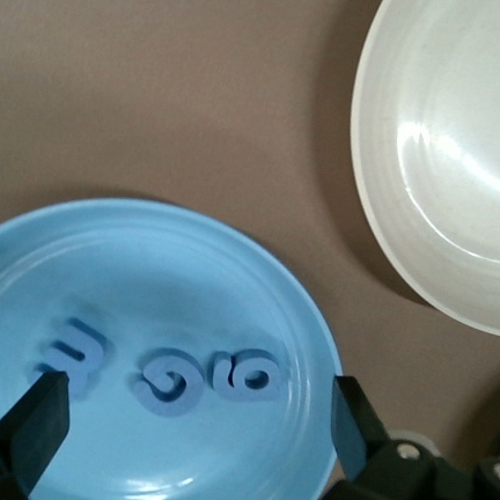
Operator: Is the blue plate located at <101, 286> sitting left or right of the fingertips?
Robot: left
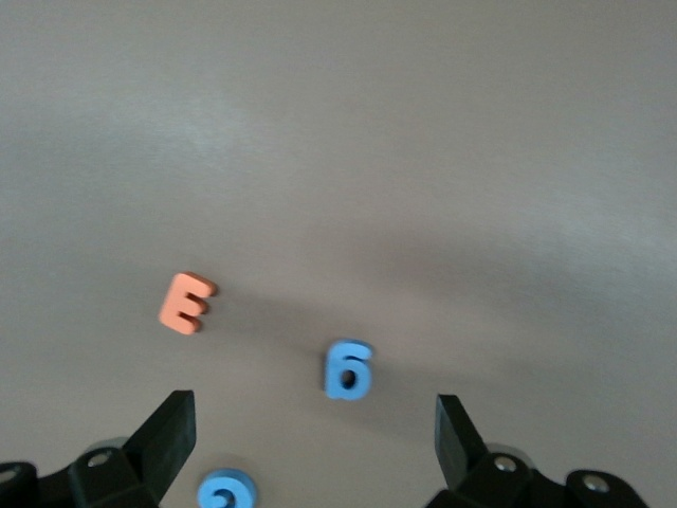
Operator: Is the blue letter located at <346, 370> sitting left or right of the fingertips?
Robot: right
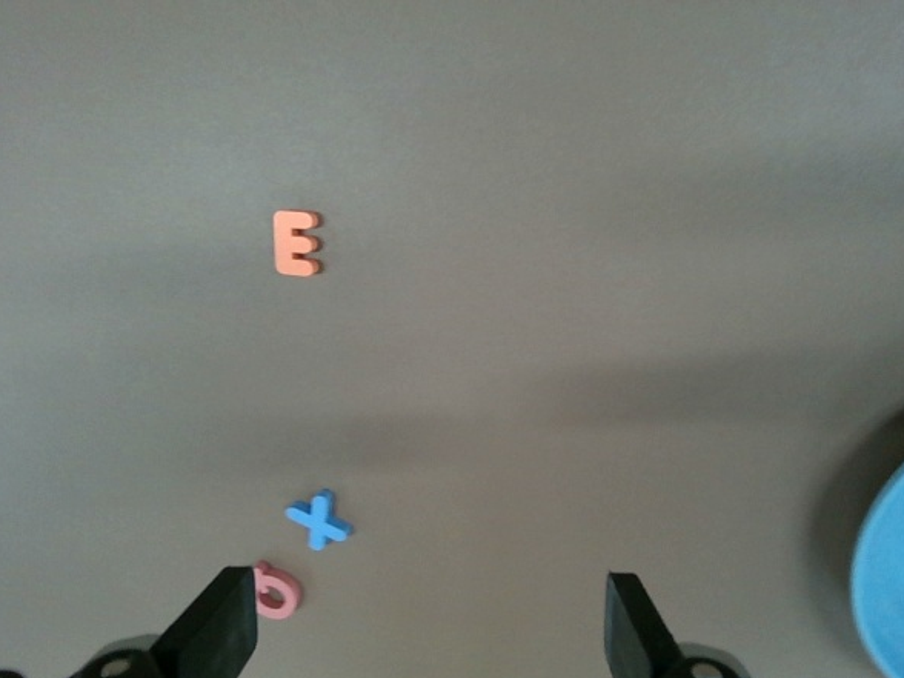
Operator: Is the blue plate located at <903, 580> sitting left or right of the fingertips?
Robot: right
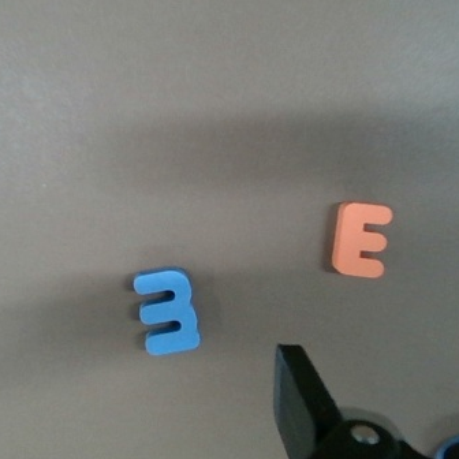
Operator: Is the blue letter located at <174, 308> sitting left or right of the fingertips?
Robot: right
